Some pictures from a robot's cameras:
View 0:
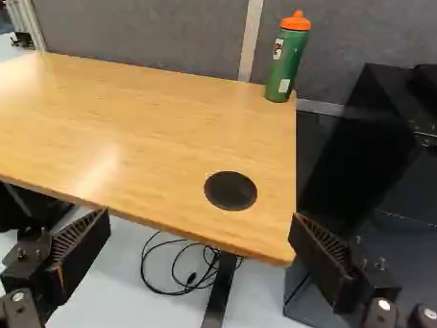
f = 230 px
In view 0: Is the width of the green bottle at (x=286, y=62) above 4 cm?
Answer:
yep
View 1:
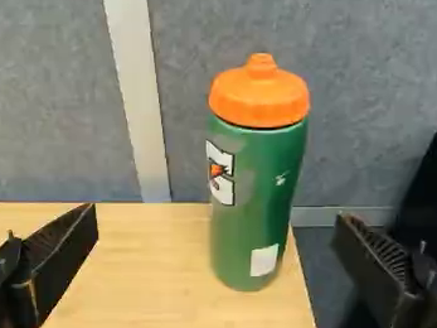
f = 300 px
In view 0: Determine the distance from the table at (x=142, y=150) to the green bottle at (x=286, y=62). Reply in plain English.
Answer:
The direct distance between the table at (x=142, y=150) and the green bottle at (x=286, y=62) works out to 43.3 cm.
